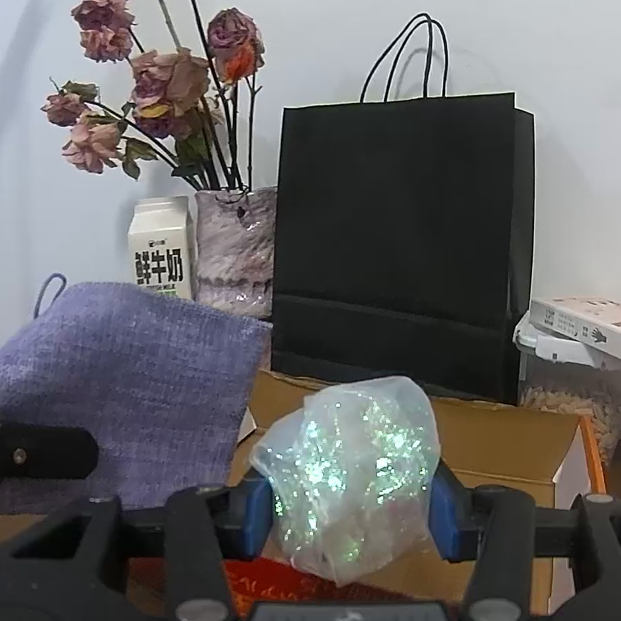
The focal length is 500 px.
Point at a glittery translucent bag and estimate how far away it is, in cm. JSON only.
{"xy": [350, 462], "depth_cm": 12.4}
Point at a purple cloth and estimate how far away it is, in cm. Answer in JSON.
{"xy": [154, 375], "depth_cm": 18.9}
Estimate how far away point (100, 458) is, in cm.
17.5
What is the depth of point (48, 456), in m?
0.14
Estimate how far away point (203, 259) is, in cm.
54.7
